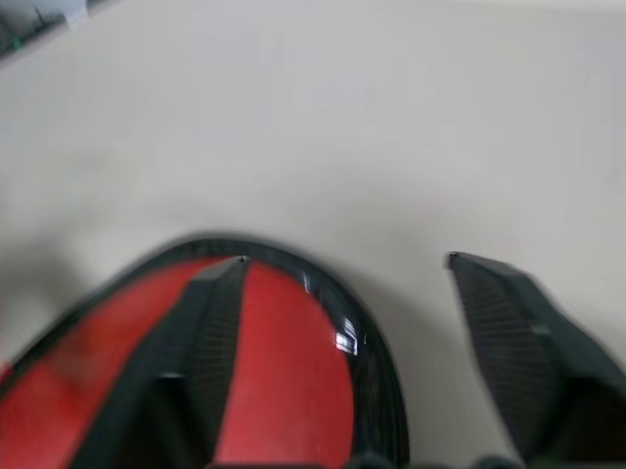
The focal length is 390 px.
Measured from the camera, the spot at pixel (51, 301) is 22.8 cm away.
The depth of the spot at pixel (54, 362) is 19.7 cm.
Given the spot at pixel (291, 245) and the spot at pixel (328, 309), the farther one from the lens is the spot at pixel (291, 245).
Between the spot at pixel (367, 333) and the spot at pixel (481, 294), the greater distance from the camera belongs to the spot at pixel (367, 333).
